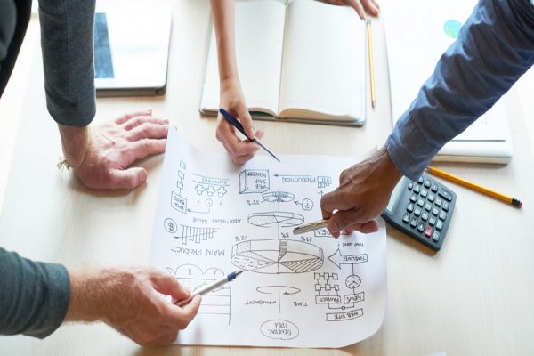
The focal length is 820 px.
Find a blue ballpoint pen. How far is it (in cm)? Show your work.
Pixel: (210, 287)
Edge pixels: (175, 304), (243, 271)
Size in pixels = sqrt((243 - 175)^2 + (304 - 271)^2) = 76 px
Actual size: about 11.6 cm
Distance = focal length * actual size / size in pixels = 820 * 11.6 / 76 = 125.2 cm
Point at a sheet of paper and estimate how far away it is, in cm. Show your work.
Pixel: (266, 250)
Edge pixels: (163, 179), (376, 328)
Size in pixels = sqrt((376 - 163)^2 + (328 - 179)^2) = 260 px
Actual size: about 42.0 cm
Distance = focal length * actual size / size in pixels = 820 * 42.0 / 260 = 132.5 cm
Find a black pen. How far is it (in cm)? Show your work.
Pixel: (242, 131)
Edge pixels: (219, 109), (280, 162)
Size in pixels = sqrt((280 - 219)^2 + (162 - 109)^2) = 81 px
Actual size: about 14.0 cm
Distance = focal length * actual size / size in pixels = 820 * 14.0 / 81 = 141.7 cm
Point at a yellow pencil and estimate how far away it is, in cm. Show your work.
Pixel: (474, 186)
Edge pixels: (426, 167), (521, 205)
Size in pixels = sqrt((521 - 426)^2 + (205 - 167)^2) = 102 px
Actual size: about 17.8 cm
Distance = focal length * actual size / size in pixels = 820 * 17.8 / 102 = 143.1 cm
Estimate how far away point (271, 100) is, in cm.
148.5
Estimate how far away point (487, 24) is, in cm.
122.0
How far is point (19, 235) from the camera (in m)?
1.34
